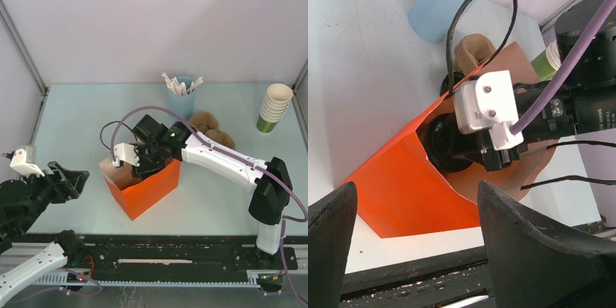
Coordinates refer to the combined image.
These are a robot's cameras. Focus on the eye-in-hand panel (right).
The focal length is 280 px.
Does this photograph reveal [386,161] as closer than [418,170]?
No

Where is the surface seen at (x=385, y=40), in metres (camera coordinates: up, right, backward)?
(0.247, -0.165, -0.579)

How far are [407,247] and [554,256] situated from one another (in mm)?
436

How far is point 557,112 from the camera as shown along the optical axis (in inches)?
10.95

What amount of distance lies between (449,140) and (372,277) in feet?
0.806

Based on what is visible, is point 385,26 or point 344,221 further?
point 385,26

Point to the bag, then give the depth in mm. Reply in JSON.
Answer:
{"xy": [403, 193], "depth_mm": 285}

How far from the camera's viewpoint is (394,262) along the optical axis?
44.3 cm

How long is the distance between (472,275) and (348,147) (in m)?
0.330

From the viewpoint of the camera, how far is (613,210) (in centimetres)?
90.7

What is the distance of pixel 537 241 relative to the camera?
0.255 feet

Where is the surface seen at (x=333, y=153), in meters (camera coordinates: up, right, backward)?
(0.002, -0.214, -0.432)

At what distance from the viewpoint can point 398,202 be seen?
30.5cm

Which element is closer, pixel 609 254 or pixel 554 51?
pixel 609 254

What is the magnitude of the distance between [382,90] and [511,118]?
36.9cm

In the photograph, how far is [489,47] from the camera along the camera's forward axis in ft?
2.210

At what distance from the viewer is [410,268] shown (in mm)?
458

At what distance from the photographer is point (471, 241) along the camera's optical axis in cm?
55.3
